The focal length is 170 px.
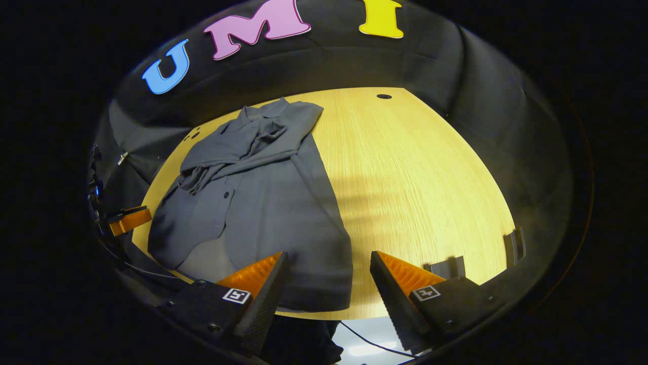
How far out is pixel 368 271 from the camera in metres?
0.164

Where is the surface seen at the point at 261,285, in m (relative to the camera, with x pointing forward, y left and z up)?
(0.082, 0.041, -0.073)

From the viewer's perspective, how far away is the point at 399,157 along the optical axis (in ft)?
0.878

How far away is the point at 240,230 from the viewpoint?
222 mm

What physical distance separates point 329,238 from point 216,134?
55.2 cm

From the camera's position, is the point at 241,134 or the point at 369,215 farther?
the point at 241,134

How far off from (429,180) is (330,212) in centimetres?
17.1

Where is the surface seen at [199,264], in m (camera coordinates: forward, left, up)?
(0.188, 0.220, -0.155)

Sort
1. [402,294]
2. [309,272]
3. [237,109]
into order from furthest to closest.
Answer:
[237,109] > [309,272] > [402,294]

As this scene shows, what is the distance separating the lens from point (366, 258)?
175 mm

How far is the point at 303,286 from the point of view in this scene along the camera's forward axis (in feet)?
0.523

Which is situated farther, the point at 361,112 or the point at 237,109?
the point at 237,109

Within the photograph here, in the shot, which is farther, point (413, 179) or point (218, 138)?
point (218, 138)

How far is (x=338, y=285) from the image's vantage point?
0.511ft

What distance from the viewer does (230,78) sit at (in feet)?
1.357

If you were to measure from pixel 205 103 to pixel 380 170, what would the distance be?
78.8cm

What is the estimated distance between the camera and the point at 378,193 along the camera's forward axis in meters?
0.230

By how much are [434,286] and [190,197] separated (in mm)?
447

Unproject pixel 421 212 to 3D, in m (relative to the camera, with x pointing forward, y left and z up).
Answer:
(0.197, -0.135, -0.041)

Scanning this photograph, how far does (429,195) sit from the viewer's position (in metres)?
0.211

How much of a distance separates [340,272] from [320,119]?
1.283 feet

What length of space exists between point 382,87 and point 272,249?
721 millimetres

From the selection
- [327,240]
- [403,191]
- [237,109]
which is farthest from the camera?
[237,109]
